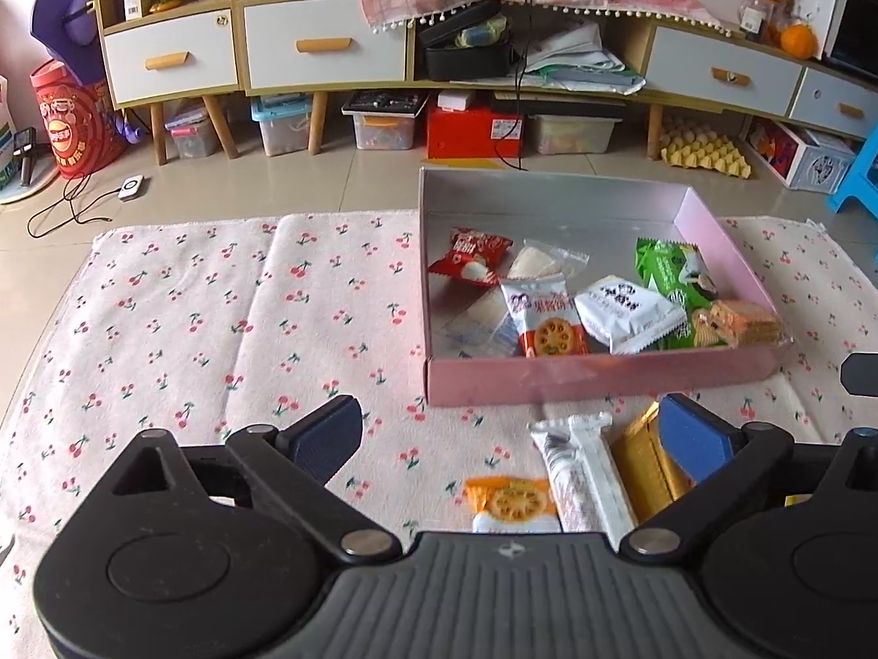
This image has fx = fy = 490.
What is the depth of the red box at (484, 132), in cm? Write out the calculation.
True size ≈ 22.1 cm
Endpoints: (427, 134), (521, 131)
Size in the image = sqrt((521 - 427)^2 + (134 - 131)^2) = 94 px
Depth = focal length * true size / size in the image = 490 * 22.1 / 94 = 115.2 cm
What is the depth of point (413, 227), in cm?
40.1
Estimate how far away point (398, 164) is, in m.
1.101
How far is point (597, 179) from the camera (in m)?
0.417
